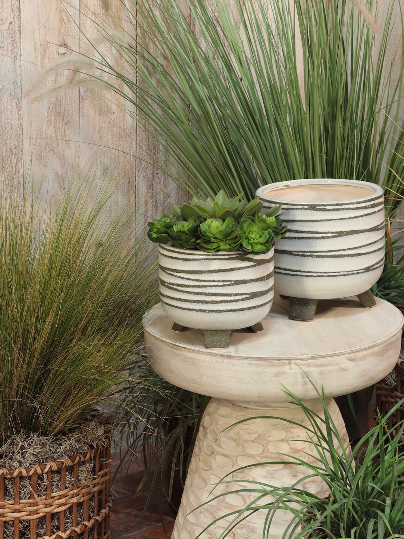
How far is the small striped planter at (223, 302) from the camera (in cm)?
199.6
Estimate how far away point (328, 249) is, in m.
2.090
